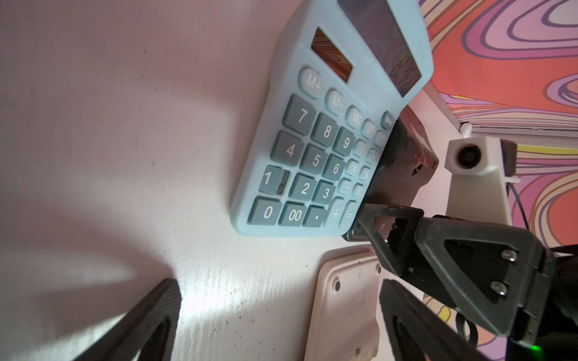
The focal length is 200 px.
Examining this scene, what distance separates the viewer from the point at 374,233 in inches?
7.59

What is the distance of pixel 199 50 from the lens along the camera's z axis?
0.087m

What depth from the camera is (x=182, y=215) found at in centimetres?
9.6

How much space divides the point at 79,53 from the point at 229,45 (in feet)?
0.177

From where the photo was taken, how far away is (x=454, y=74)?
29.9 centimetres

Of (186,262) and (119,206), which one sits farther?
(186,262)

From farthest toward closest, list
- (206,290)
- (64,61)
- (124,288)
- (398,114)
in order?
(398,114) → (206,290) → (124,288) → (64,61)

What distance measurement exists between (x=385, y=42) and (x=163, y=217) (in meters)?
0.147

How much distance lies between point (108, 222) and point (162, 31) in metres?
0.072

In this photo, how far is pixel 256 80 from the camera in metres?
0.109

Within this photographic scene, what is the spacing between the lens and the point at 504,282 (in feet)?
0.448

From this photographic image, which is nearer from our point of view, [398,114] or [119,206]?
[119,206]

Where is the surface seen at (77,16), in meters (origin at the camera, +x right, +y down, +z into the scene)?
(-0.066, -0.047, 0.063)

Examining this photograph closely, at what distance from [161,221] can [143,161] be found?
0.085 feet

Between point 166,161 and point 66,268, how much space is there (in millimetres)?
48

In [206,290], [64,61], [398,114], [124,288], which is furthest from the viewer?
[398,114]

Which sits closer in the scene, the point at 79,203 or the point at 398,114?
the point at 79,203

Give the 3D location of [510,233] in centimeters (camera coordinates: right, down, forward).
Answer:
(14.9, 3.6, 13.7)

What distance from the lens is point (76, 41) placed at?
2.51 inches

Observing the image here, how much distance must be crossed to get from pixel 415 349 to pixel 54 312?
0.135m

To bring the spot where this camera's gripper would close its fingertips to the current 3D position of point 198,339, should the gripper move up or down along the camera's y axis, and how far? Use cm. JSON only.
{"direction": "down", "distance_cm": 3.6}

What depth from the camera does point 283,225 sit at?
0.123m

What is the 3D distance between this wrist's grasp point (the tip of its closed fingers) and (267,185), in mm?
50

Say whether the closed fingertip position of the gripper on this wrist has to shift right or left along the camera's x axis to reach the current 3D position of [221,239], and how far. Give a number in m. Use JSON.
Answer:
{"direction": "left", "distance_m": 0.039}

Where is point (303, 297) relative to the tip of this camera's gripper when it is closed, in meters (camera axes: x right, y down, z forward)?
(0.011, 0.049, 0.083)

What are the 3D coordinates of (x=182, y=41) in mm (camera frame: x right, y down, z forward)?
(-44, -52, 82)

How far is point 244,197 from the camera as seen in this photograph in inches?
4.07
